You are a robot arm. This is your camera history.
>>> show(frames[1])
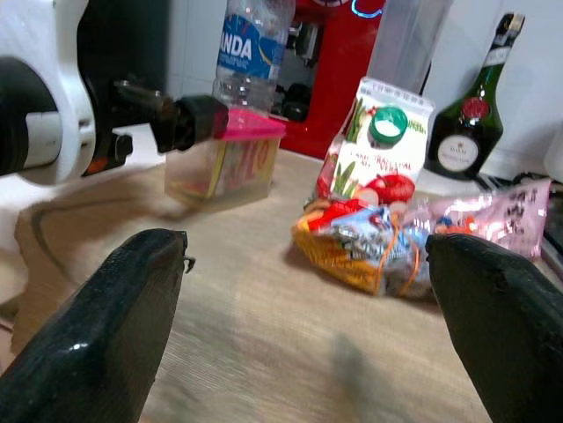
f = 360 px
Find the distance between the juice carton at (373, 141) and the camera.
About 11.3 inches.
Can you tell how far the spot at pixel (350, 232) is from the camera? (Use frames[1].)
About 7.5 inches.
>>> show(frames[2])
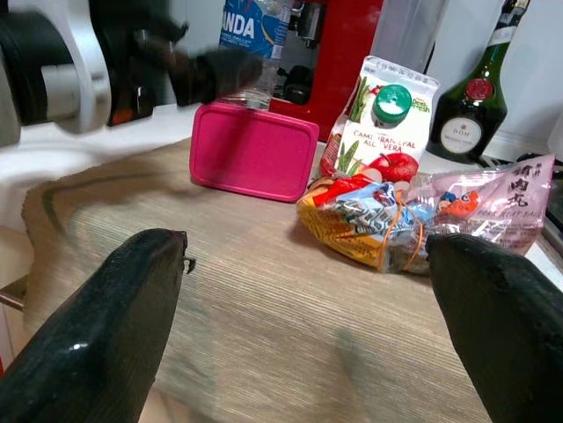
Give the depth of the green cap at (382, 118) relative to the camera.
About 11.1 inches.
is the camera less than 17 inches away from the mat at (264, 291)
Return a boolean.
True
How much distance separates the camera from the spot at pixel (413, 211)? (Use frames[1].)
About 8.6 inches.
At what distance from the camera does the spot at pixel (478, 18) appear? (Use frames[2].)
About 22.0 inches.
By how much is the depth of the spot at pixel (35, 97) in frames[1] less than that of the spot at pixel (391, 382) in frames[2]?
1.5 inches.
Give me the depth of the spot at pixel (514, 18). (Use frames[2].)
About 19.4 inches.
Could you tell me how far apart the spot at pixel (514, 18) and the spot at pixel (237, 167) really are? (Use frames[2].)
About 19.1 inches.
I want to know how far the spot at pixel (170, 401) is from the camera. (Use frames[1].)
About 8.3 inches.
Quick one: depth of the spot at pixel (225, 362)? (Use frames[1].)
About 7.6 inches.
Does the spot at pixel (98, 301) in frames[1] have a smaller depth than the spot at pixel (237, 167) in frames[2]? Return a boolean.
True
